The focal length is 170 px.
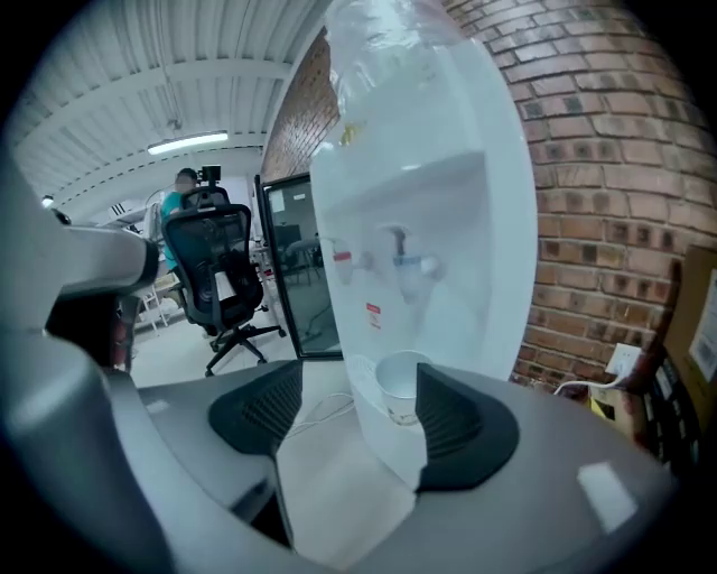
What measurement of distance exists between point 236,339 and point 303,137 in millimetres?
1610

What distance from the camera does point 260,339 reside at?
1249 mm

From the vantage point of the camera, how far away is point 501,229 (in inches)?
3.35

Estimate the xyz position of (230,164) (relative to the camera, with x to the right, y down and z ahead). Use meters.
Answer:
(-2.377, -2.161, 2.266)

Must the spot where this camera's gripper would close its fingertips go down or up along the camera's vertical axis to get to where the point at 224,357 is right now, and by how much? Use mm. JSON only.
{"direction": "down", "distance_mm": 511}

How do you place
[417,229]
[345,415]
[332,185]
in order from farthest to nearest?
[345,415] → [332,185] → [417,229]

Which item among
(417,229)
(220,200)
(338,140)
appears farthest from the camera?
(220,200)

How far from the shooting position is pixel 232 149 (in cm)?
214.6

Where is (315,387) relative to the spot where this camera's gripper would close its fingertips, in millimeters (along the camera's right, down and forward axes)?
(-216, 471, 645)

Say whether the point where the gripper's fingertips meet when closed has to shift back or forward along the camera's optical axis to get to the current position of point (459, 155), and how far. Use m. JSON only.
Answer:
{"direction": "back", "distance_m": 0.020}

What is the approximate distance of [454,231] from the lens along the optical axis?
11.1 cm

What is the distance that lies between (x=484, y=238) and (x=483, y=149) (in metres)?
0.057

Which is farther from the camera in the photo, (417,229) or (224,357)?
(224,357)

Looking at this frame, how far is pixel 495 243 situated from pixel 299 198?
0.843m

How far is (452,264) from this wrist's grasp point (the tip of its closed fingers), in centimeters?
10.4

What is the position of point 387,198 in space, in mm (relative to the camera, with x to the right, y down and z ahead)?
(25, -78, 149)

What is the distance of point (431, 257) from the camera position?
0.133 m

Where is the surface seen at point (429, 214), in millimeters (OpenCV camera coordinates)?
(54, -53, 122)

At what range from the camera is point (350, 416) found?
23.12 inches

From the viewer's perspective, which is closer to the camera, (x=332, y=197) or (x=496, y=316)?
(x=496, y=316)

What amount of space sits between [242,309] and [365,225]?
3.382 feet

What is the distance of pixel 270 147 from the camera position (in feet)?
6.181

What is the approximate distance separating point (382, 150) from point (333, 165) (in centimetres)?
9.4

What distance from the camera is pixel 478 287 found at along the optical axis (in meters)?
0.109

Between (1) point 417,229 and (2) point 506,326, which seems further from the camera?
(1) point 417,229

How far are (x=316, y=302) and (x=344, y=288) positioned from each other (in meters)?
0.653

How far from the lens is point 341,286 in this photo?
11.46 inches
